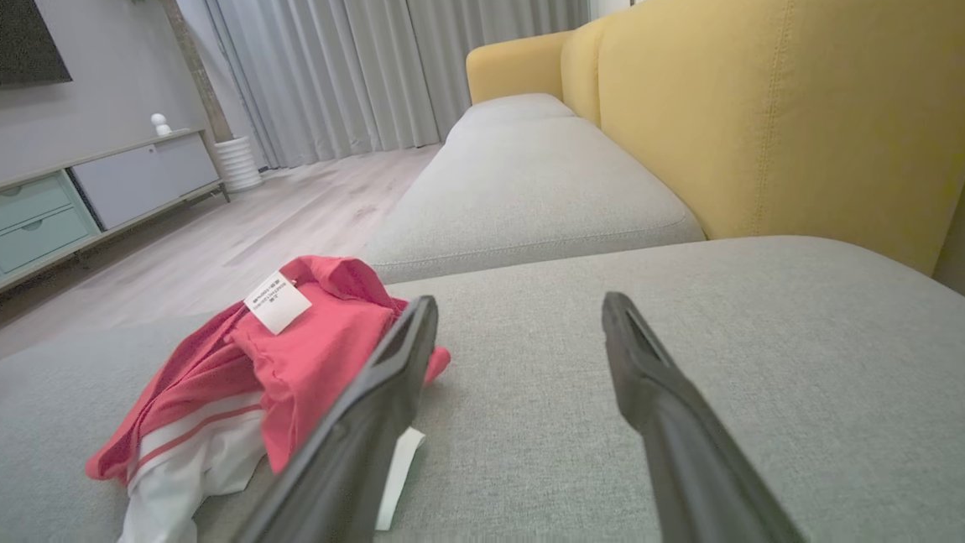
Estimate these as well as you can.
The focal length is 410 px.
Answer: to be horizontally centred in the photo, the white care label moves right.
Going from the white care label @ (275, 302) to the red garment @ (298, 365) in camera left/right, up/down and forward/back terms: 1.2 in right, 1.1 in down and 1.3 in back.
